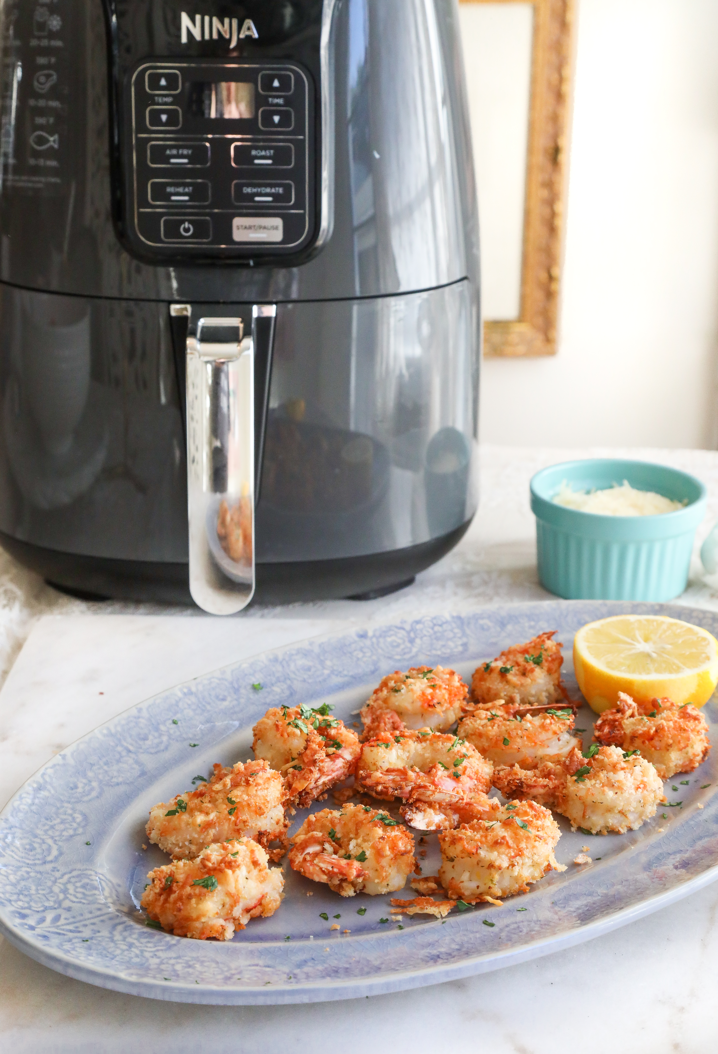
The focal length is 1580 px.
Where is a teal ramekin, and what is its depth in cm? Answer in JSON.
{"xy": [616, 538], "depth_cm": 83.0}
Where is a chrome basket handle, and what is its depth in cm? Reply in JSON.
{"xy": [223, 453], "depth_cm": 73.1}
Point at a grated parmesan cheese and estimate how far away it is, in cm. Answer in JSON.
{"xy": [616, 501], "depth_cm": 88.0}
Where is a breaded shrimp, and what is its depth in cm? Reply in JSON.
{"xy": [591, 788], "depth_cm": 65.1}
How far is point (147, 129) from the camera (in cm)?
72.7
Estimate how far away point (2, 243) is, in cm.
77.3
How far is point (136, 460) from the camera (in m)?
0.777
